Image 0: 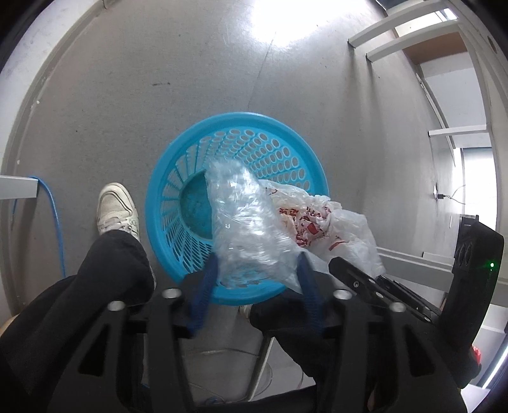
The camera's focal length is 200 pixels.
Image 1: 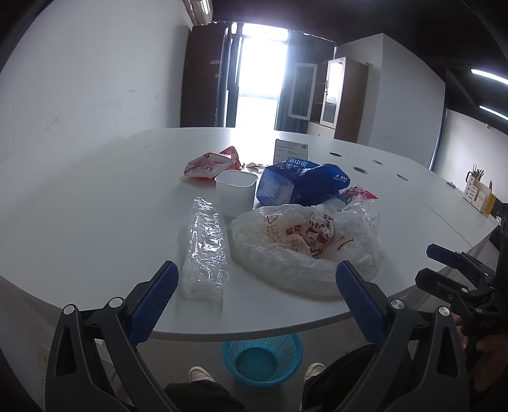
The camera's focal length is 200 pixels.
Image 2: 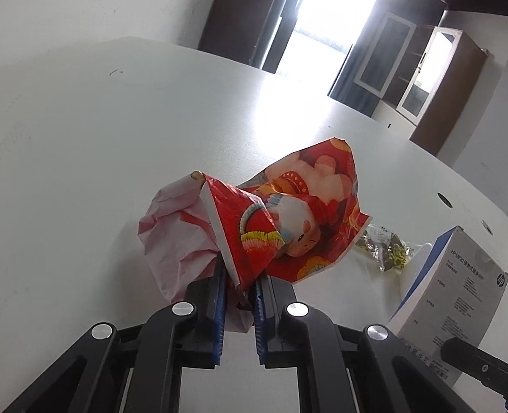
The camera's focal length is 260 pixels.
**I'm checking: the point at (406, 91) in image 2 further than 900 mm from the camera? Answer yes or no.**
yes

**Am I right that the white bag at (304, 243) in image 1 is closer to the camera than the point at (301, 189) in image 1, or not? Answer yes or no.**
yes

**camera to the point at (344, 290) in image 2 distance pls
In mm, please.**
209 mm

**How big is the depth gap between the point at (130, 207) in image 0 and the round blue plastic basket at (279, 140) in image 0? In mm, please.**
82 mm

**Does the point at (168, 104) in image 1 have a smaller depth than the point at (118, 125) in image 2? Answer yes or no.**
no

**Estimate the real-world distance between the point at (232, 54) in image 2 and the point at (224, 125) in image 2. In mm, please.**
1910 mm

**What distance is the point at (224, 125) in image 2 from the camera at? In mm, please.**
361 mm

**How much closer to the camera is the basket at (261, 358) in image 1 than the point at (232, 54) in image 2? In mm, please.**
1206 mm

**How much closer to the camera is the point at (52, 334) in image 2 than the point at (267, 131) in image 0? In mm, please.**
175 mm

